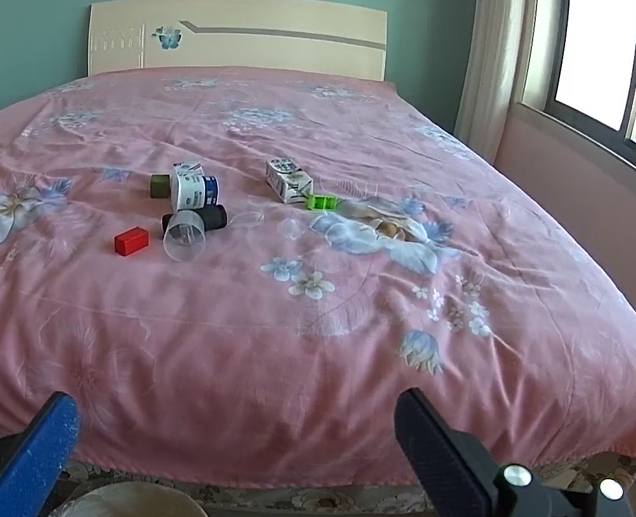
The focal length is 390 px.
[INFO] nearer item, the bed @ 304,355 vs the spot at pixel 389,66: bed @ 304,355
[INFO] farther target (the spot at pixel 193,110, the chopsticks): not found
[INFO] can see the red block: yes
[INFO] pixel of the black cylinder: 213,217
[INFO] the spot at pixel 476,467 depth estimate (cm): 7.7
